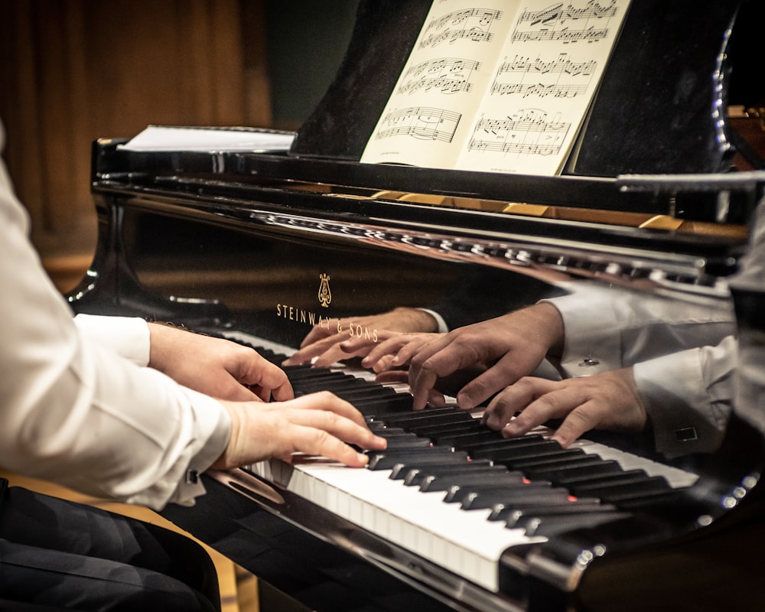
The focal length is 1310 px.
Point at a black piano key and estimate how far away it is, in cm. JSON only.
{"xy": [547, 509], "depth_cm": 92.7}
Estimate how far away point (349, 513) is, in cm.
100.5
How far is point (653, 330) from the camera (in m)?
0.93
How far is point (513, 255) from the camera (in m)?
1.00
